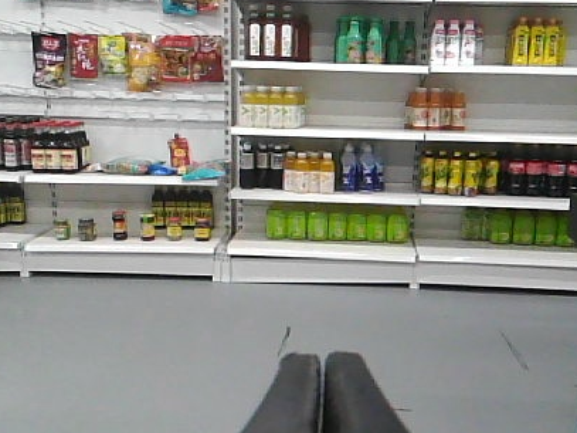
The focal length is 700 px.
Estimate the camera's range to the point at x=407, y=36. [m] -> 3.29 meters.
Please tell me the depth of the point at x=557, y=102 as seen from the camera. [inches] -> 131 inches.
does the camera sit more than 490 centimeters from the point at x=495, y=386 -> No.
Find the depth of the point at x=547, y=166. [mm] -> 3197 millimeters.
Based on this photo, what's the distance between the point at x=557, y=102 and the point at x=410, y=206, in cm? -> 85 centimeters.
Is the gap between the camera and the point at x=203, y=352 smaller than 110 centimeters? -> No.
